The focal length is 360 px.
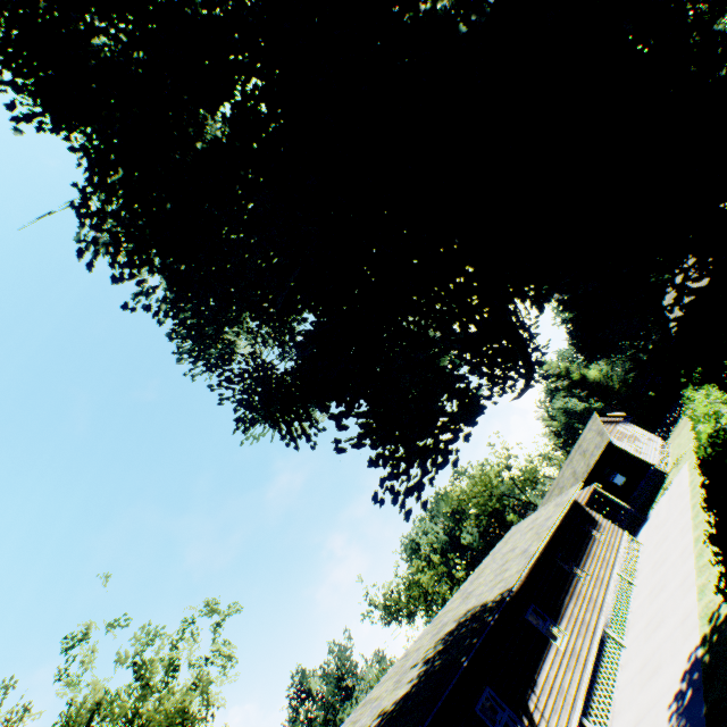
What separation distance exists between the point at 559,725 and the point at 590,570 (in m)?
9.29

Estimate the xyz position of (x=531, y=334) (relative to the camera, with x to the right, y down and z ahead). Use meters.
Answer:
(7.15, -1.24, 15.52)

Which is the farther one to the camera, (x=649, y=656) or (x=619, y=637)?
(x=619, y=637)

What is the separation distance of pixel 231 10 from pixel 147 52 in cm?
273

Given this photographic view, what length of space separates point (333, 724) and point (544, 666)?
82691 mm

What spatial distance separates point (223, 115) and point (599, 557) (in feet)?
87.9

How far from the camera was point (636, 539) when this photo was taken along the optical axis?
1009 inches

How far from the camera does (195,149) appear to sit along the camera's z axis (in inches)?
370

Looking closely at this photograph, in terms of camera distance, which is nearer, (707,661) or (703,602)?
(707,661)

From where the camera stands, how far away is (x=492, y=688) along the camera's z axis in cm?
1227

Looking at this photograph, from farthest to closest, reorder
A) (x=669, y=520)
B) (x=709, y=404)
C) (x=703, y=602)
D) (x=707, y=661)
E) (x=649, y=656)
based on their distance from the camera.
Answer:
(x=669, y=520)
(x=709, y=404)
(x=649, y=656)
(x=703, y=602)
(x=707, y=661)

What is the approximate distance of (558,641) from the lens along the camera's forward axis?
17234 mm

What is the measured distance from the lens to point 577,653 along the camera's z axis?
14484 millimetres

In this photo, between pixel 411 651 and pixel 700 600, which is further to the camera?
pixel 411 651

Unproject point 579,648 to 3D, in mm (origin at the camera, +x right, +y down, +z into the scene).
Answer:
(8781, 11546, 14750)

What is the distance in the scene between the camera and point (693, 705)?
352 inches

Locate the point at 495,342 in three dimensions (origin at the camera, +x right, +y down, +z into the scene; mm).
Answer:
(4679, -743, 12852)

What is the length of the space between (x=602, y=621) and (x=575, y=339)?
71591 mm

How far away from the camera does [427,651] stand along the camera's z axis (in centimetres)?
1505

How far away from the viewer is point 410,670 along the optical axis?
47.1 ft

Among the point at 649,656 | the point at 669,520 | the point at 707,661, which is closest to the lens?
the point at 707,661

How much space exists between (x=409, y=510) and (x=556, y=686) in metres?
8.32

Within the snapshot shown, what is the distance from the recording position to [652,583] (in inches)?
671
